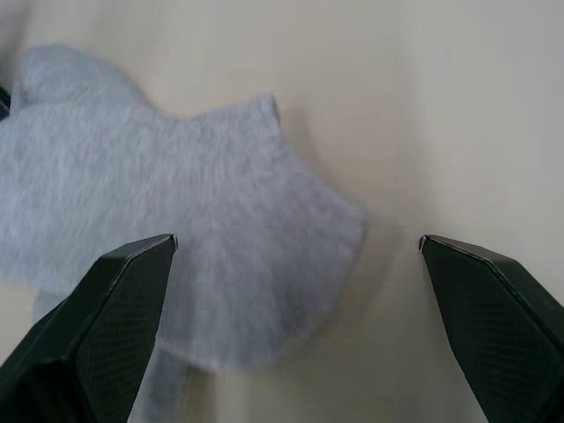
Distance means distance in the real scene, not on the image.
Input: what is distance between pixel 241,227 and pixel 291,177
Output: ~0.8 inches
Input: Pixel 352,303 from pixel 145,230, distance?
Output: ~2.8 inches
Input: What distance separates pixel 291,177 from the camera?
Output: ~4.2 inches
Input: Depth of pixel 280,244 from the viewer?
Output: ~3.9 inches
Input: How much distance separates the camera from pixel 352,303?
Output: ~3.7 inches
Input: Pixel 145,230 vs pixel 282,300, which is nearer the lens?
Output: Pixel 282,300
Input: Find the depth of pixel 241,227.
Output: ~4.1 inches
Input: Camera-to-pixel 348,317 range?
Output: ~3.7 inches
